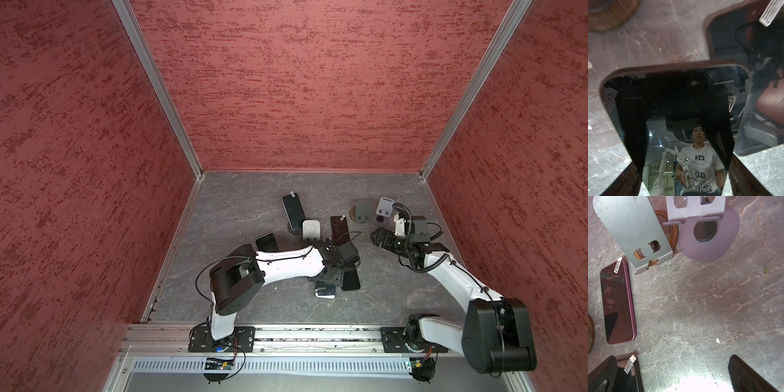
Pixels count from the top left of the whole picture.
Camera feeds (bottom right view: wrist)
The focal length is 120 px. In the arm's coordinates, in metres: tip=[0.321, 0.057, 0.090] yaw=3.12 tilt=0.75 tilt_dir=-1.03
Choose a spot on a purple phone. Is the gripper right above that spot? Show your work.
Purple phone: pixel (618, 303)
Going straight down, the gripper lands at: (694, 343)
Gap right in the picture ~ -0.140 m
Gap up in the picture ~ 0.057 m
Picture right, in the arm's axes = (cos(yaw), sin(yaw)) = (cos(3.12), sin(3.12)) = (-1.000, 0.022)
Picture up, in the arm's axes = (-sin(yaw), cos(yaw)) = (-0.022, -1.000)
Move = gap right * picture right + gap up * picture up = -0.140 * (-1.000, 0.022) + 0.057 * (-0.022, -1.000) = (0.139, -0.060) m
Goal = tip + move = (0.321, 0.057) + (0.139, -0.060) = (0.460, -0.003) m
Distance to move = sqrt(0.139**2 + (-0.060)**2) = 0.151 m
Lined up (within 0.02 m)? 0.151 >= 0.02, so no
